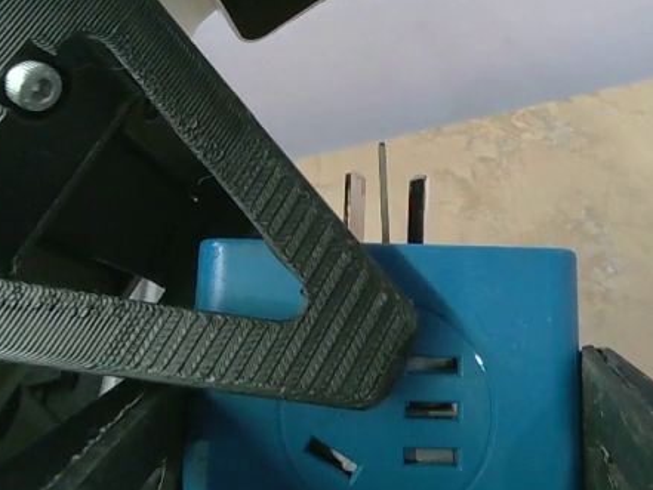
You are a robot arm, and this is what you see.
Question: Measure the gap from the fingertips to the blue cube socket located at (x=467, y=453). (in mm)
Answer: 19mm

